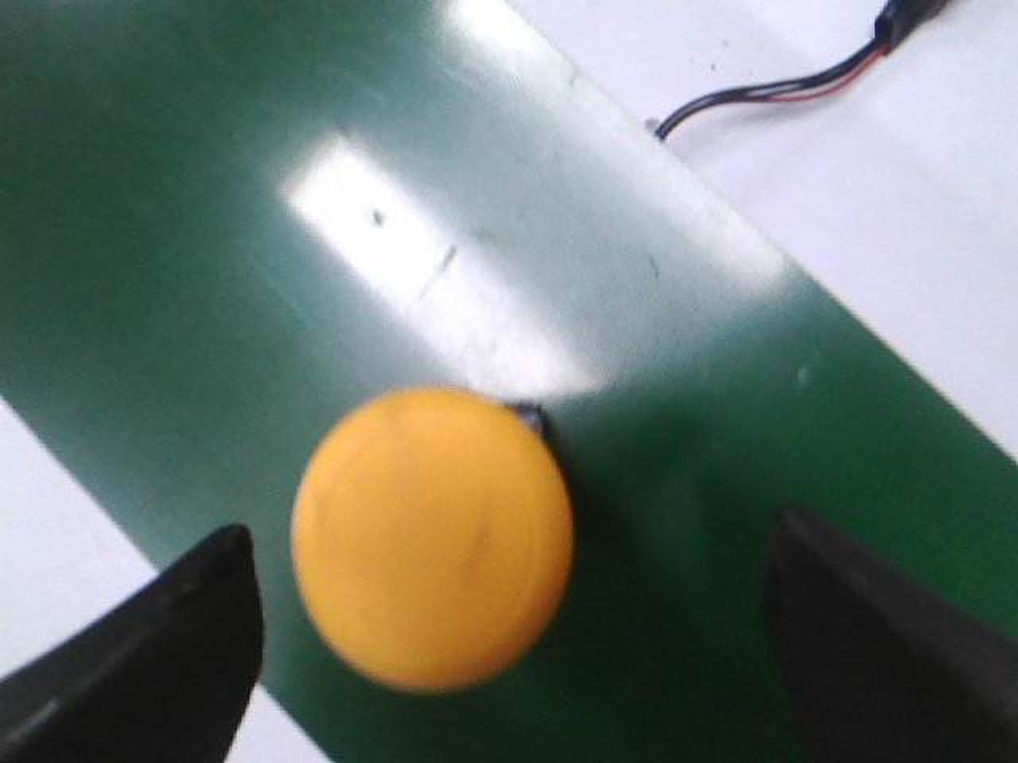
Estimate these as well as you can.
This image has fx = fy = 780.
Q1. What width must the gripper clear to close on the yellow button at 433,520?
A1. approximately 3.9 centimetres

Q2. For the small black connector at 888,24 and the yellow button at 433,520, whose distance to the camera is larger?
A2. the small black connector

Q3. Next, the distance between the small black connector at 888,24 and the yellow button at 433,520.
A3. approximately 23.0 centimetres

